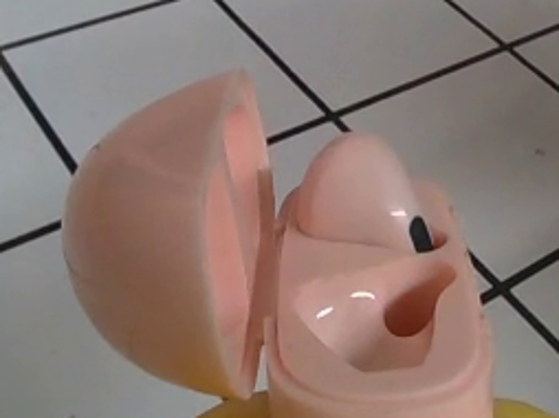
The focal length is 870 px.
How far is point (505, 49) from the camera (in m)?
0.404
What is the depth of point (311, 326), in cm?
8.1
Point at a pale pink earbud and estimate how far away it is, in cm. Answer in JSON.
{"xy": [357, 199], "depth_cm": 9.2}
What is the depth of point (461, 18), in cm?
41.7
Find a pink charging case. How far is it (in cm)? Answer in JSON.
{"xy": [196, 282], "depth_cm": 7.2}
